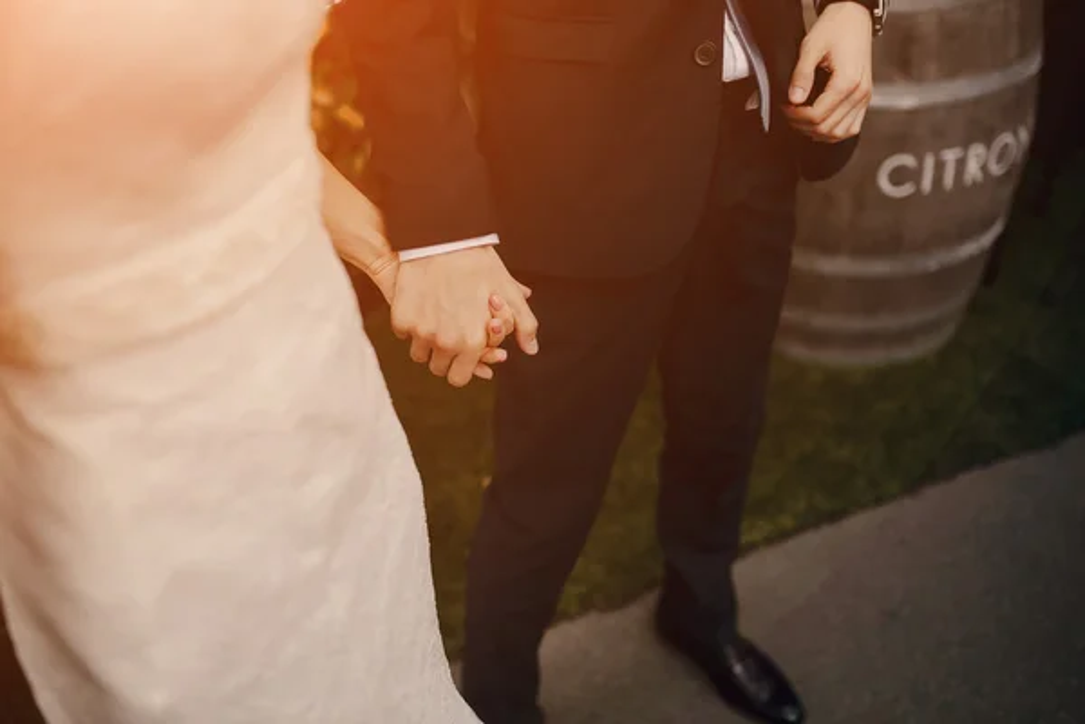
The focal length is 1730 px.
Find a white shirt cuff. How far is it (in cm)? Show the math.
Location: (449, 247)
Edge pixels: (400, 256), (498, 239)
Span in pixels = sqrt((498 - 400)^2 + (256 - 239)^2) = 99 px
Actual span: about 8.0 cm
Distance from the camera = focal length * actual span / span in pixels = 1730 * 8.0 / 99 = 139.8 cm
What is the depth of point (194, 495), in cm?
110.2
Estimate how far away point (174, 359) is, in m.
1.064
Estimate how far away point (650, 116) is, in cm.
154.9
